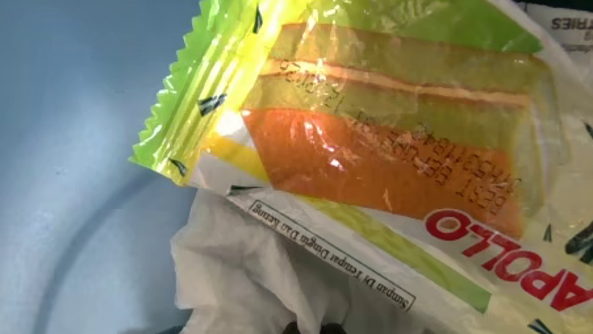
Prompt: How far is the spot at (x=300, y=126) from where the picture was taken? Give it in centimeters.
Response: 8.0 centimeters.

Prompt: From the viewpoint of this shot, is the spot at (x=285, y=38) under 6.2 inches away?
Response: yes

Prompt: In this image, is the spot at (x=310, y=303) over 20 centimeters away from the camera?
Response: no

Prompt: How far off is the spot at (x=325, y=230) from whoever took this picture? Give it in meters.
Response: The spot at (x=325, y=230) sits about 0.077 meters away.

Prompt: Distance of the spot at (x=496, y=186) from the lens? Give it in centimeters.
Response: That's 7.6 centimeters.

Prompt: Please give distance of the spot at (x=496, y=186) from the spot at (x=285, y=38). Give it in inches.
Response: About 1.8 inches apart.

